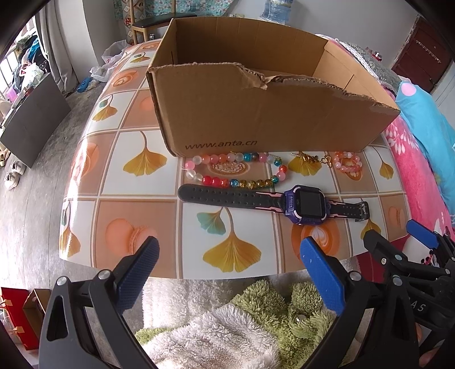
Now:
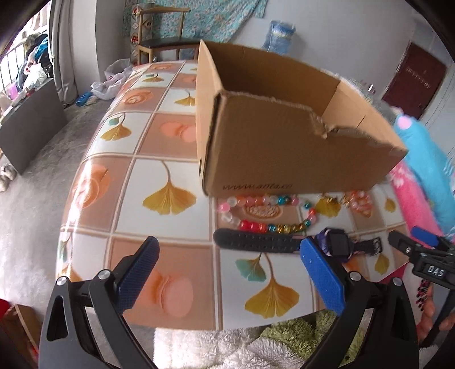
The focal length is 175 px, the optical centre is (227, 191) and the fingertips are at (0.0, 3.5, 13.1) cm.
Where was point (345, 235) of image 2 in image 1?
[321, 194]
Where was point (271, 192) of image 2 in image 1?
[237, 150]
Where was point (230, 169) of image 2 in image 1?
[184, 130]
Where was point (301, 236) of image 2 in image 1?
[268, 193]
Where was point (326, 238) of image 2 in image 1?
[295, 195]
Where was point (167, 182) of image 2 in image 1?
[143, 148]
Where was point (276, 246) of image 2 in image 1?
[238, 201]
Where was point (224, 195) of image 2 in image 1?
[190, 155]
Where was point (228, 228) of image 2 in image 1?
[192, 184]
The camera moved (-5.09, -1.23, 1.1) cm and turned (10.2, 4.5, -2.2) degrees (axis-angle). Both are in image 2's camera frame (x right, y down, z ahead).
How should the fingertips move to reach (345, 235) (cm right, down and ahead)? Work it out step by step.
Match in image 1: (321, 194)
Lens distortion: too large to triangulate
Depth ≈ 16.6 cm
Right of the camera ≈ 13.8 cm
Down from the camera ≈ 5.1 cm
Offset = (right, down, depth) − fingertips = (13.8, 5.1, 16.6) − (0.0, 3.5, 13.1) = (13.8, 1.6, 3.5) cm
Would the fingertips close on that exact spot? no
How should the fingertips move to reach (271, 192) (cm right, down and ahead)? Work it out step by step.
Match in image 1: (237, 150)
Lens distortion: small
Corrected for the turn = (237, 150) rotated by (-10.2, -4.5, 2.2) degrees = (224, 182)
Parallax in x = 224 − 271 = -47 px
Pixels from centre = 224 − 227 = -3 px
Depth = (focal length × move right − pixels from centre × move ahead) ÷ parallax = (175 × (-5.09) − (-3) × 1.1) ÷ (-47) = (-890.75 − (-3.3)) ÷ (-47) = -887.45 ÷ (-47) = 18.9 cm
Right of the camera = (x − centre x) × depth ÷ focal length = (271 − 227) × 18.9 ÷ 175 = 4.8 cm
Down from the camera = (y − centre y) × depth ÷ focal length = (192 − 191) × 18.9 ÷ 175 = 0.1 cm
Offset = (right, down, depth) − fingertips = (4.8, 0.1, 18.9) − (0.0, 3.5, 13.1) = (4.8, -3.4, 5.8) cm
Would the fingertips close on that exact spot? no
